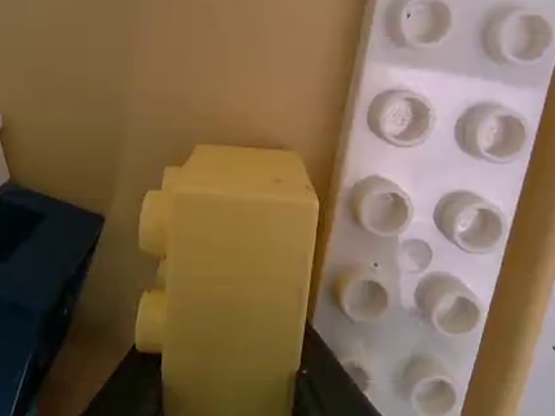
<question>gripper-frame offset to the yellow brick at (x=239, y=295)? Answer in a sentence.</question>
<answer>Travel 0.2 cm to the right, 2.3 cm up and 1.4 cm back.</answer>
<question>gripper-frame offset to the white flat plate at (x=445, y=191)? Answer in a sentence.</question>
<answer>Travel 4.0 cm to the right, 2.7 cm up and 0.9 cm forward.</answer>
